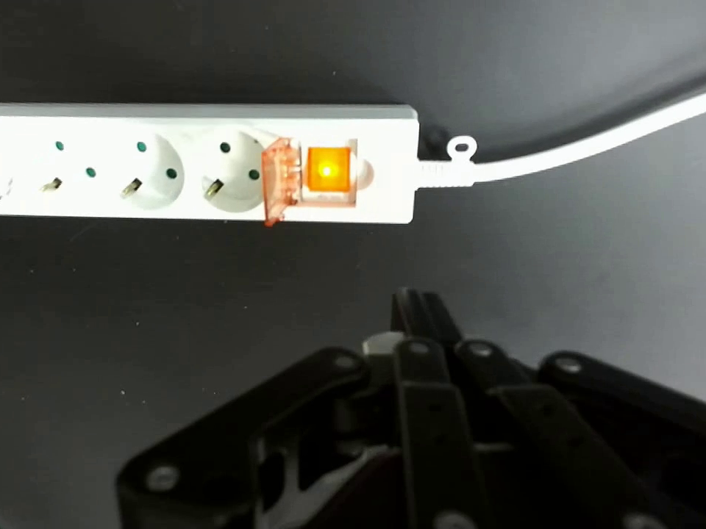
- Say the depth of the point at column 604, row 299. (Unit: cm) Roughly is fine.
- 32 cm
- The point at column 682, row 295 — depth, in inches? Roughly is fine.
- 12 in
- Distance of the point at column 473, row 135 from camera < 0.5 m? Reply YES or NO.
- YES
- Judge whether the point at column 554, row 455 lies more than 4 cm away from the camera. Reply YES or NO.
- YES
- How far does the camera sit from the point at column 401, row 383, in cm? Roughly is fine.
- 11 cm
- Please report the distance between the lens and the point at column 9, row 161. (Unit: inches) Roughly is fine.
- 10 in
